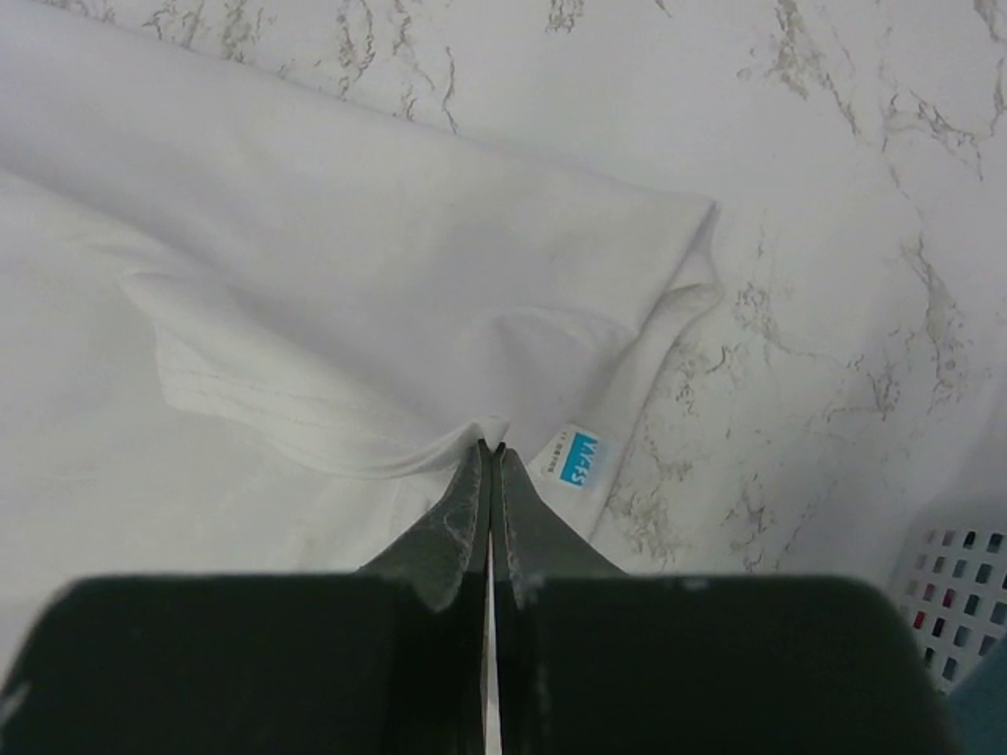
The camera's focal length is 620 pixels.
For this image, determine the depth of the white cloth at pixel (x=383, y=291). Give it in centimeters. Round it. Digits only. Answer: 26
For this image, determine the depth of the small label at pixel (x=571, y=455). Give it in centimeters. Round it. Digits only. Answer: 25
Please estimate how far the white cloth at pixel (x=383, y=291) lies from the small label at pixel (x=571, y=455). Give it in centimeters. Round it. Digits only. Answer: 10
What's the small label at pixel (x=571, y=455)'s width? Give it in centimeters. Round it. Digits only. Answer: 2
